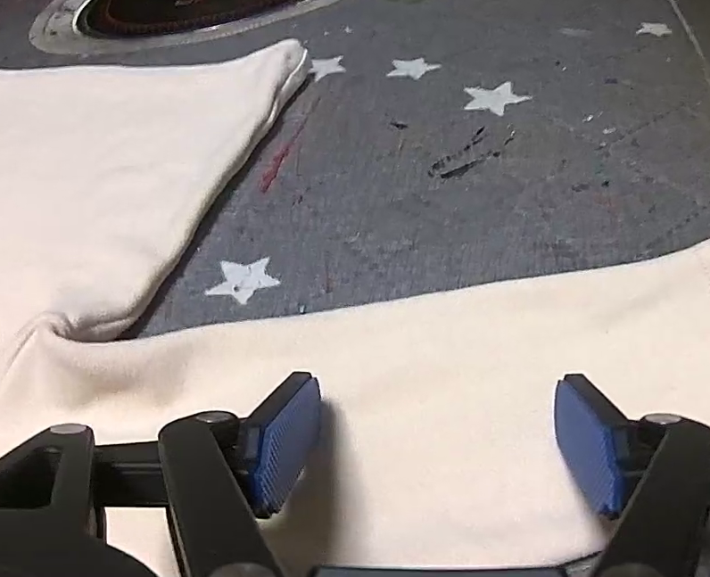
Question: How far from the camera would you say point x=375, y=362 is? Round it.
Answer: Approximately 7 inches.

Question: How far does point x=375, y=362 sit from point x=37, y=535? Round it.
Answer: It comes to 5 inches.

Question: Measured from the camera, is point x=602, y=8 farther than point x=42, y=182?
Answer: yes

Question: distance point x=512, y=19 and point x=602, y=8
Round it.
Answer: Somewhere around 2 inches.

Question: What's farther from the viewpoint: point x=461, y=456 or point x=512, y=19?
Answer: Point x=512, y=19 is the farther one.

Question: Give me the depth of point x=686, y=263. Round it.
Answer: 7 inches from the camera.

